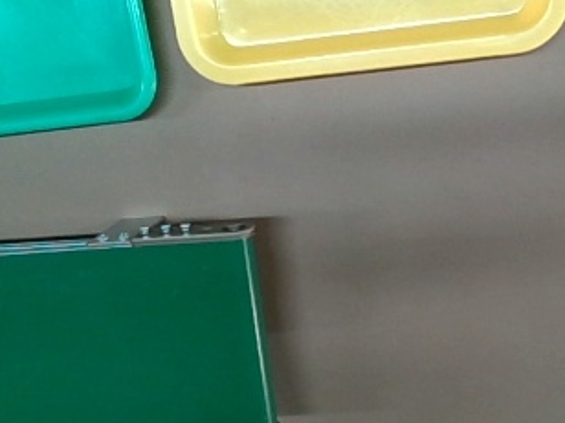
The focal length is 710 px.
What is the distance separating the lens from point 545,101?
481mm

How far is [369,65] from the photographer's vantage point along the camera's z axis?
0.478 meters

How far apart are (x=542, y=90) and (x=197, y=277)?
272mm

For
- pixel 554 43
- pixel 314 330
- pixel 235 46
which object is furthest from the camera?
pixel 314 330

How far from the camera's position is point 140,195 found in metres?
0.563

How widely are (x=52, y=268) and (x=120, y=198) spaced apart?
0.264 ft

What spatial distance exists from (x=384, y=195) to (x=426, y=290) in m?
0.081

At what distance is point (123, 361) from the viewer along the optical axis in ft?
1.715

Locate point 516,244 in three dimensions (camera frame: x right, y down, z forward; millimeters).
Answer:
(174, 25, 512)

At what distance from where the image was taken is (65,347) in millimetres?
528

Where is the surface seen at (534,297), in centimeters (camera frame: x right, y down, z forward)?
(19.1, 6.5, 52.0)

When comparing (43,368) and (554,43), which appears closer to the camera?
(554,43)

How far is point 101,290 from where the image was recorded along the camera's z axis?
1.674 feet

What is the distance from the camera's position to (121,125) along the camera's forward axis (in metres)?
0.551

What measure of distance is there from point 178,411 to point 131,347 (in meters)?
0.058

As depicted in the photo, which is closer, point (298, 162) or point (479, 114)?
point (479, 114)

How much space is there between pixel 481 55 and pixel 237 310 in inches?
9.45

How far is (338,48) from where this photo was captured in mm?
486

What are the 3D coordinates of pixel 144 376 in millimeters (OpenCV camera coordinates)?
(-97, 118, 523)

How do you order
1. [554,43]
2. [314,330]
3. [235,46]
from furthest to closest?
1. [314,330]
2. [235,46]
3. [554,43]

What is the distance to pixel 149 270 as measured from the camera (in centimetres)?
50.0

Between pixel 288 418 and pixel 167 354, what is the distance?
132 mm
